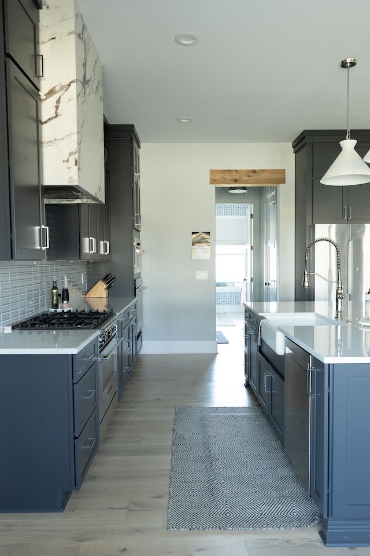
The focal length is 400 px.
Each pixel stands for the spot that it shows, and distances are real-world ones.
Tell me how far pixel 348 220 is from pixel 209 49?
2937mm

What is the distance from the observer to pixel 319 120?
4.69m

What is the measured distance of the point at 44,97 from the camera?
2445 mm

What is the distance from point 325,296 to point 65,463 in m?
3.96

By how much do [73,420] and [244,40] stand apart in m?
2.85

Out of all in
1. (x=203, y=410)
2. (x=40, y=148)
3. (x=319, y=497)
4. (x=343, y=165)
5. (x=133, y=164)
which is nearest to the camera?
(x=319, y=497)

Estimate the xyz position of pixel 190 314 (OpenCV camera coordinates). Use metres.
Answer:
(0.08, 0.52, 5.72)

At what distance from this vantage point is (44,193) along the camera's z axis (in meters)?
2.68

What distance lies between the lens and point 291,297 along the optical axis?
222 inches

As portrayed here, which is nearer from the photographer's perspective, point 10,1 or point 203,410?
point 10,1

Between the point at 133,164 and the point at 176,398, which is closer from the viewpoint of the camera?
the point at 176,398

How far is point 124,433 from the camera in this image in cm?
312

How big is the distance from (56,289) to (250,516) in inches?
92.0

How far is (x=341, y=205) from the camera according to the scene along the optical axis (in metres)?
5.09

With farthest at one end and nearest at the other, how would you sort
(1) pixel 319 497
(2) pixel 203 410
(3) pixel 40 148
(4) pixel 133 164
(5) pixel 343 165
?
(4) pixel 133 164, (2) pixel 203 410, (5) pixel 343 165, (3) pixel 40 148, (1) pixel 319 497

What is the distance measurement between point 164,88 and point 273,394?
9.55 ft

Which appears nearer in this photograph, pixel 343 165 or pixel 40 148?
pixel 40 148

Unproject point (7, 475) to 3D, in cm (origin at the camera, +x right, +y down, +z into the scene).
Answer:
(-92, 102, 207)

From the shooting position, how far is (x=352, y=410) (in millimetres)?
1843

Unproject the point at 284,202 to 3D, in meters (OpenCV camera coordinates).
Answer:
(1.39, -1.05, 5.59)

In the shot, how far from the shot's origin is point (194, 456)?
2752 mm

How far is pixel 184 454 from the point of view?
109 inches

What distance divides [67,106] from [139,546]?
2431 millimetres
